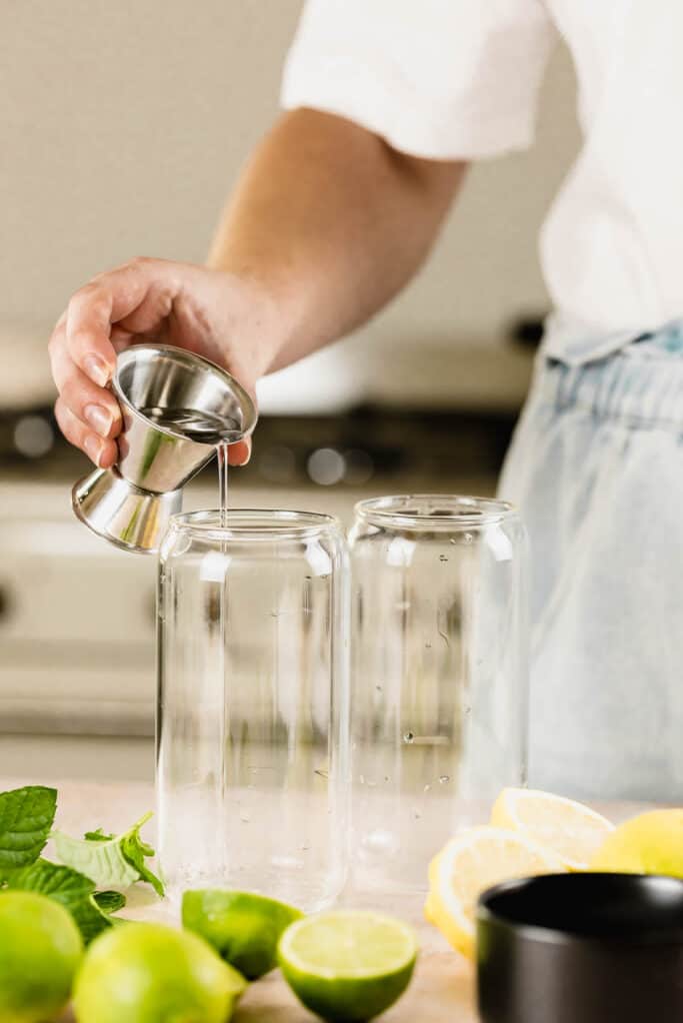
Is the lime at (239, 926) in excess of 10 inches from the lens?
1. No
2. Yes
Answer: 2
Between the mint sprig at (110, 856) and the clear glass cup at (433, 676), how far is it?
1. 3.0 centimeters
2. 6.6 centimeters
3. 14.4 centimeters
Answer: 3
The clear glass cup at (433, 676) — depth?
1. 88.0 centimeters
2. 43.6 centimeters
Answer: 1
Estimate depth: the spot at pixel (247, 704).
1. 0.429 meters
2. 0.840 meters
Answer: 2
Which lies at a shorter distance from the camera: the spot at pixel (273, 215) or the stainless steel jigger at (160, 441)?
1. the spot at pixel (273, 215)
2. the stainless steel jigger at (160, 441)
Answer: 2
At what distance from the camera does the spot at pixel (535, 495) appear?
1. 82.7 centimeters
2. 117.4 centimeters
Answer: 2
